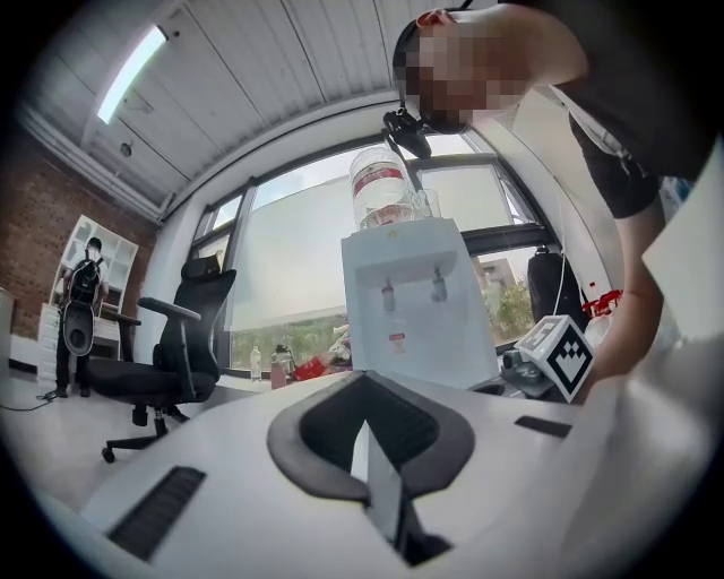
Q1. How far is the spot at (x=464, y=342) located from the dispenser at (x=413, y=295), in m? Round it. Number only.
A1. 0.15

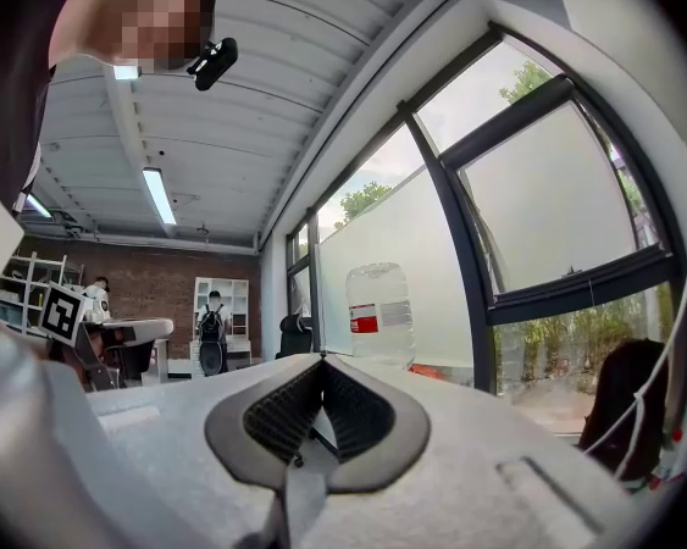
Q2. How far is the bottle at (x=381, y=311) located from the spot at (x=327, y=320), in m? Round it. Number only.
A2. 1.50

